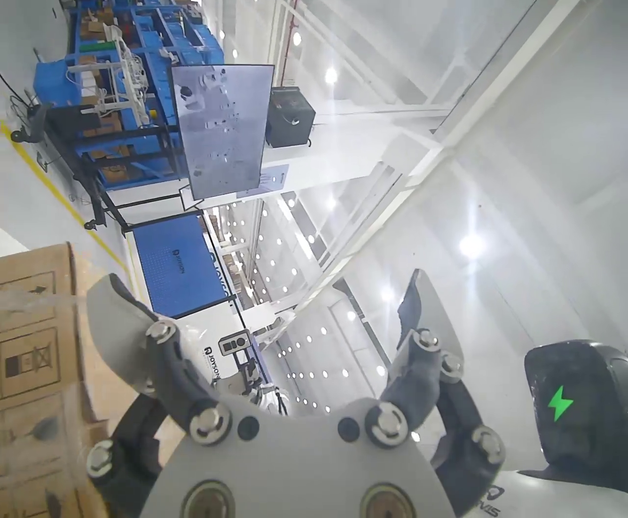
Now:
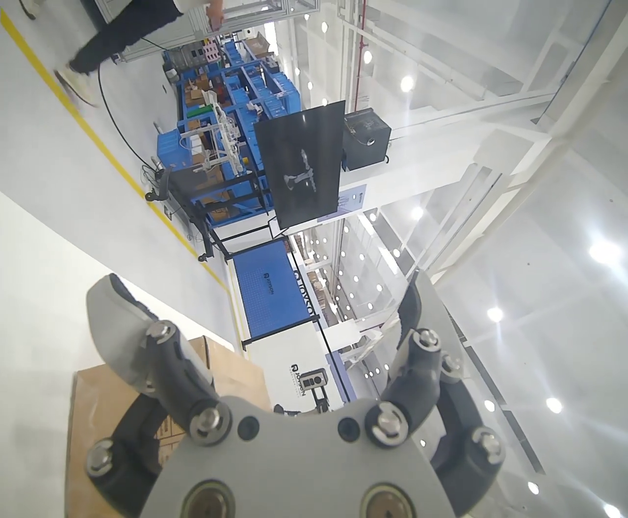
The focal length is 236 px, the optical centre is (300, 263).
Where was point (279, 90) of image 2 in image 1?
[200, 43]
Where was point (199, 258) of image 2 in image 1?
[85, 225]
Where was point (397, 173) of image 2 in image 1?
[317, 159]
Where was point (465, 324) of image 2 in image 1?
[363, 303]
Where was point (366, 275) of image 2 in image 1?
[282, 259]
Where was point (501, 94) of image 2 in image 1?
[408, 103]
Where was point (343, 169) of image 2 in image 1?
[267, 144]
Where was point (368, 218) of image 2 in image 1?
[287, 203]
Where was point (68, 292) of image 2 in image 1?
out of view
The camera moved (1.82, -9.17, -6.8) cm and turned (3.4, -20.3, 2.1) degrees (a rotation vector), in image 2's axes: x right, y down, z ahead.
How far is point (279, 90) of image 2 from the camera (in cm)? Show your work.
Match in image 1: (200, 43)
Lens distortion: too large to triangulate
Estimated depth ≈ 378.0 cm
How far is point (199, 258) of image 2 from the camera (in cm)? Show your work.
Match in image 1: (85, 225)
Lens distortion: too large to triangulate
Estimated depth ≈ 264.9 cm
